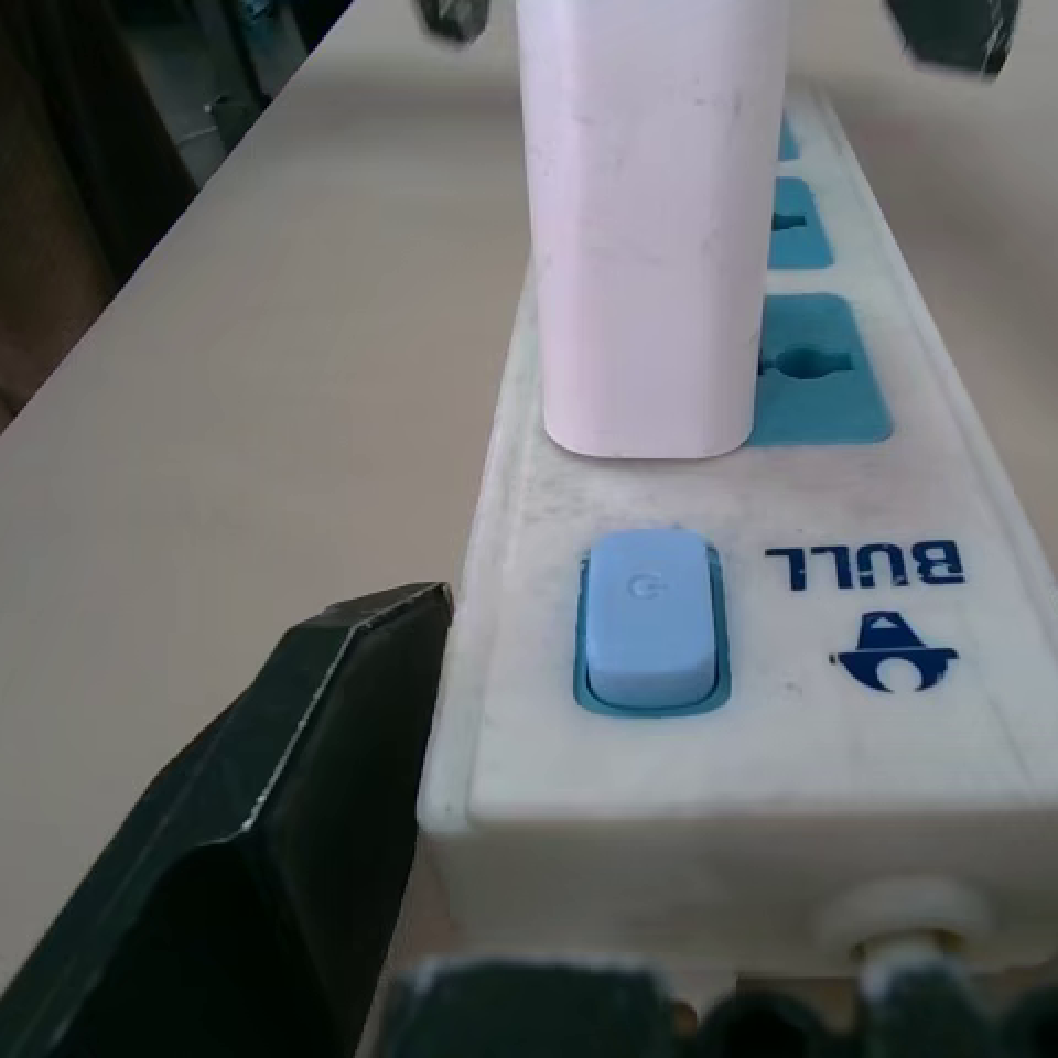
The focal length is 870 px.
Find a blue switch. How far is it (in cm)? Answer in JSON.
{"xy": [653, 622], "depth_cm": 7.2}
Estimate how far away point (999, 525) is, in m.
0.084
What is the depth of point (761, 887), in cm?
6.9
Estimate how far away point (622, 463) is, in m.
0.090
